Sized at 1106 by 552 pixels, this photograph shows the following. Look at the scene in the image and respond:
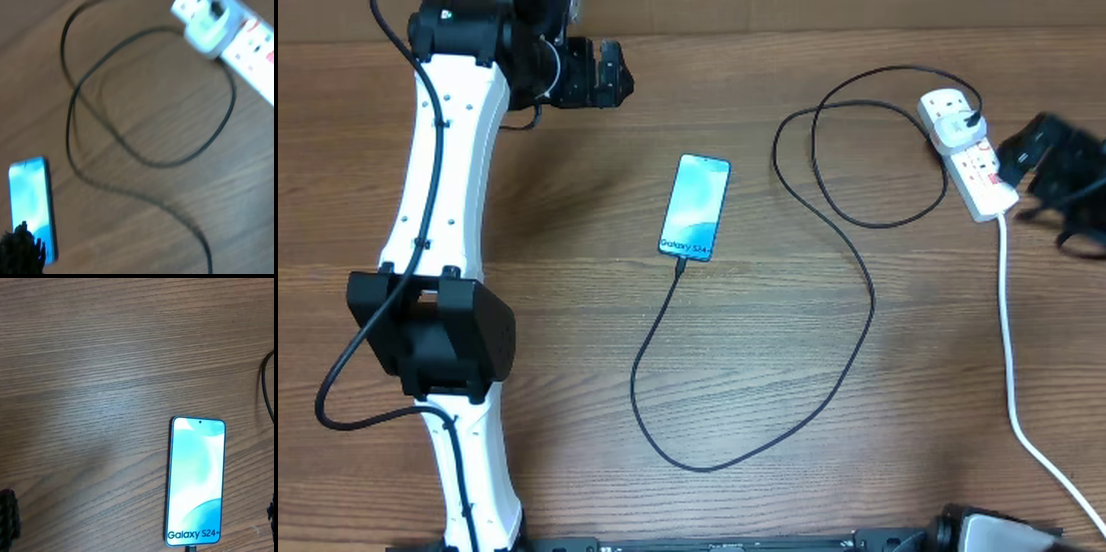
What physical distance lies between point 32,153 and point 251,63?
1.217 feet

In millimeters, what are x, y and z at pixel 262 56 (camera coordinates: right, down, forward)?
(150, -98, 345)

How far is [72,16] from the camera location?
530 mm

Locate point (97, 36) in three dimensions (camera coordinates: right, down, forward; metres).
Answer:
(-0.060, -0.158, 0.500)

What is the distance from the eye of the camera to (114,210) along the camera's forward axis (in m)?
0.445

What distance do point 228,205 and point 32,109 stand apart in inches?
14.11

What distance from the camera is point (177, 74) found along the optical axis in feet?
1.396

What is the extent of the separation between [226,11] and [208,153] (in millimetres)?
176

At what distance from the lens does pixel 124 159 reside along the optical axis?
0.449 meters

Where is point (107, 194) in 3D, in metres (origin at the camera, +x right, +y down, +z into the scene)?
(-0.039, 0.082, 0.453)

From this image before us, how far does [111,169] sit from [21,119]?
0.644 feet

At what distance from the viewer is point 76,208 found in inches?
18.75

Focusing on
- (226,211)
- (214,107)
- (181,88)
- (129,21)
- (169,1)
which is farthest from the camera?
(129,21)

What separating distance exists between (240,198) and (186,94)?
0.157 meters

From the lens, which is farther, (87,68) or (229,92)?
(87,68)

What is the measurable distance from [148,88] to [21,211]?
277mm

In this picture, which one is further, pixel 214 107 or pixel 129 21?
pixel 129 21

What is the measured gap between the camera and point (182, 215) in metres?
0.396

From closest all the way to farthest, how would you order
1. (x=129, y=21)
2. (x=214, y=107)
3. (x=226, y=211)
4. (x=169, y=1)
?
(x=226, y=211) < (x=214, y=107) < (x=169, y=1) < (x=129, y=21)

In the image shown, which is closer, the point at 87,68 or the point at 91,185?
the point at 91,185

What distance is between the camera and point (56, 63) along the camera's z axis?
20.94 inches

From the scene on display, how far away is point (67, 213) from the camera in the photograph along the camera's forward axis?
0.482m

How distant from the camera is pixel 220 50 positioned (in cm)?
36.4
